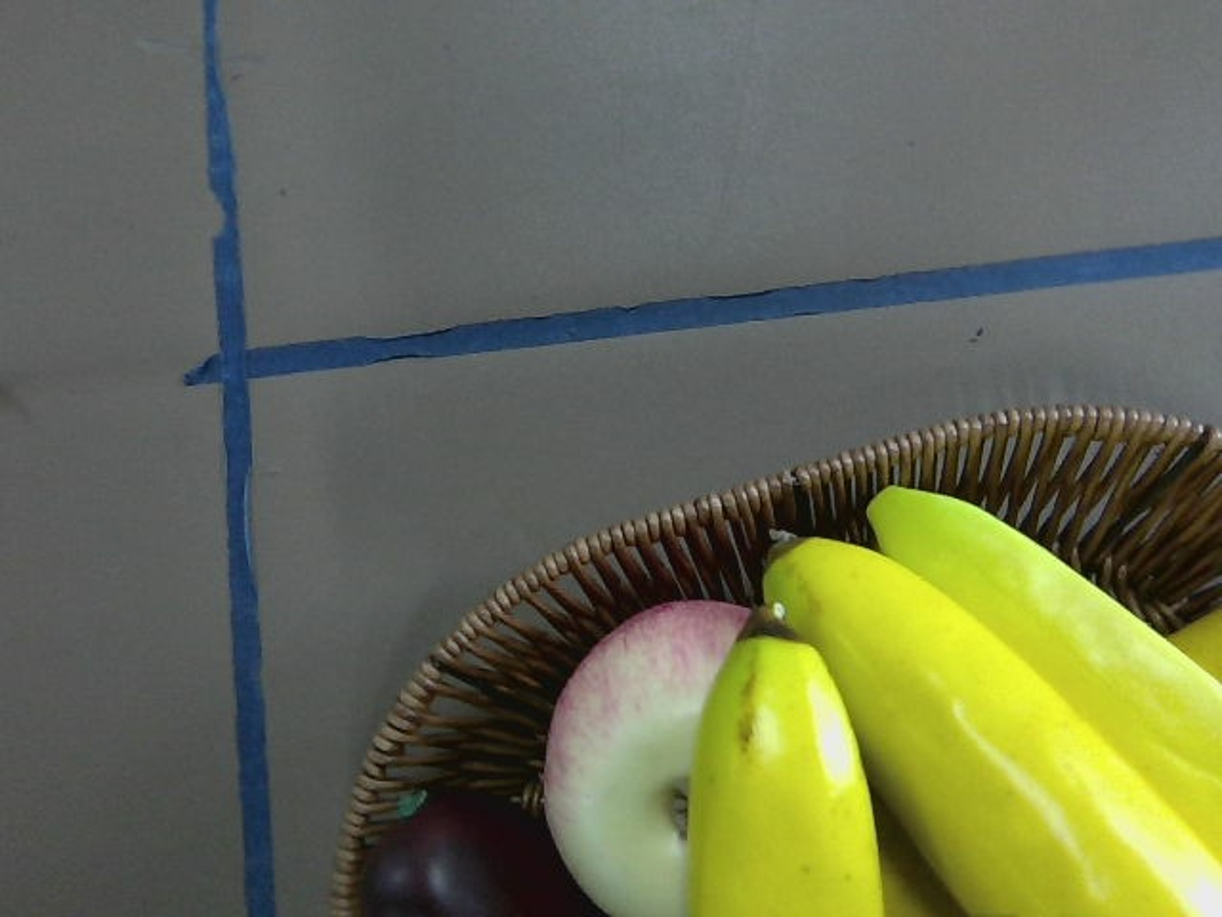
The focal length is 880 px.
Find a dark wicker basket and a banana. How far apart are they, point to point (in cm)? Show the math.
Dark wicker basket: pixel (1114, 486), depth ≈ 24.5 cm
Banana: pixel (783, 845), depth ≈ 16.0 cm
Offset in the image plane ≈ 12.5 cm
Depth offset = 24.5 - 16.0 = 8.5 cm
Total distance = √(offset in the image plane² + depth offset²) = √(12.5² + 8.5²) = 15.1 cm
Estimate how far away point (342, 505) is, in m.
0.290
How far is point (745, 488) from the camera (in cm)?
23.6
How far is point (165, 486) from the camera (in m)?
0.295
